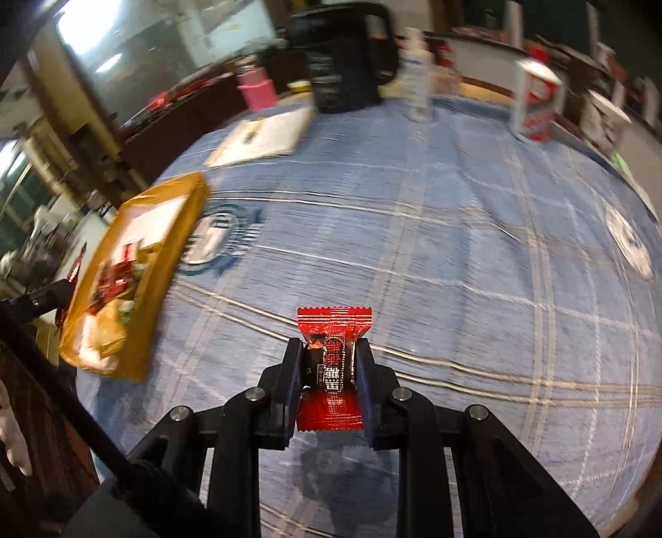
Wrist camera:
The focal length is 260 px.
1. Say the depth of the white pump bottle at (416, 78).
Roughly 0.291 metres.
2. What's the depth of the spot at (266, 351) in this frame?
Roughly 0.203 metres.
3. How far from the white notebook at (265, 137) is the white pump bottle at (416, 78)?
Roughly 0.290 metres.
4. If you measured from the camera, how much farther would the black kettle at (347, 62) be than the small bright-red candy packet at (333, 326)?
Roughly 0.208 metres.
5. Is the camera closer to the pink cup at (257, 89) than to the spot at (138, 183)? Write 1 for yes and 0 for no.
1
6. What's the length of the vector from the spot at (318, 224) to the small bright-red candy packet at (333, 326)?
Roughly 0.162 metres.
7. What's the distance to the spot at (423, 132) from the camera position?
Roughly 0.331 metres.
